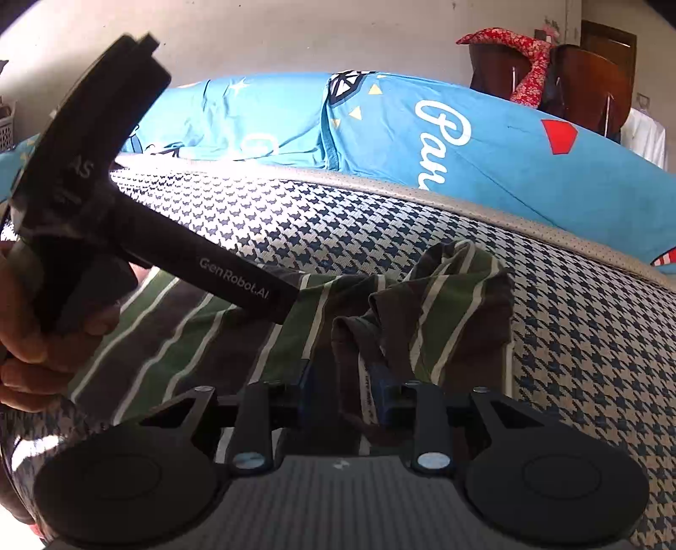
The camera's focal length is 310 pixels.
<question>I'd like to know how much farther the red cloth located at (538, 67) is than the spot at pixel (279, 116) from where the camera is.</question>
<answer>around 0.27 metres</answer>
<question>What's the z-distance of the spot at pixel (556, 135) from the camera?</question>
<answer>around 0.32 metres</answer>
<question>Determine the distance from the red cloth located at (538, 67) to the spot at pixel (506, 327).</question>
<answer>around 1.12 metres</answer>
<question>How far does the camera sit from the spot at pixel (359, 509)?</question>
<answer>around 0.04 metres</answer>
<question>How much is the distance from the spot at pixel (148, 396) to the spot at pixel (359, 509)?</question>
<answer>around 0.18 metres</answer>
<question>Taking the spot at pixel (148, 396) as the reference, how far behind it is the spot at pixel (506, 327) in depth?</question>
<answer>around 0.03 metres</answer>
